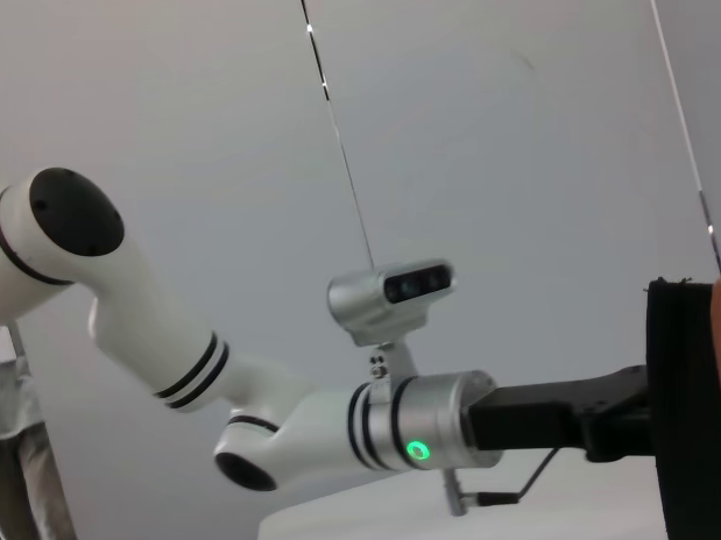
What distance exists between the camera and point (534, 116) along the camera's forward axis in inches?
32.81

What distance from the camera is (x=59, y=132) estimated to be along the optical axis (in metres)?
0.784

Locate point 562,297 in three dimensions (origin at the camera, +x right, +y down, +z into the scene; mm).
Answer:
(238, 32, 834)

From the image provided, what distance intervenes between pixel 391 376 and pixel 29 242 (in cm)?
24.3

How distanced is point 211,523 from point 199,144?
42.5 cm

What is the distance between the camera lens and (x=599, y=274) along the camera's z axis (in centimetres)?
83.9

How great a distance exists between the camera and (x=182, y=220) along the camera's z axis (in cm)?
79.5

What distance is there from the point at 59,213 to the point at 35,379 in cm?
42.8

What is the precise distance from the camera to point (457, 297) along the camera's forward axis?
82.2 centimetres

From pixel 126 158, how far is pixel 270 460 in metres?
0.431

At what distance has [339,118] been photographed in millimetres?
813

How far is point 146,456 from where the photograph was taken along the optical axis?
78.8cm

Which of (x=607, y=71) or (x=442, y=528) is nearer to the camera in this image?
(x=442, y=528)

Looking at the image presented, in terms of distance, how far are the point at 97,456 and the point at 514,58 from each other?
655 millimetres

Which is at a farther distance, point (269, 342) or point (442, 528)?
point (269, 342)

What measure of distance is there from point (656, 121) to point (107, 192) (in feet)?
2.104

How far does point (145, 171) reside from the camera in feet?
2.598

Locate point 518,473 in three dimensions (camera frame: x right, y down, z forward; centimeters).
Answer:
(15.9, 20.4, 70.7)

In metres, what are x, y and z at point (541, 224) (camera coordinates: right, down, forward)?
(0.213, -0.054, 0.833)

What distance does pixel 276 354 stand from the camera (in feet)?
2.633
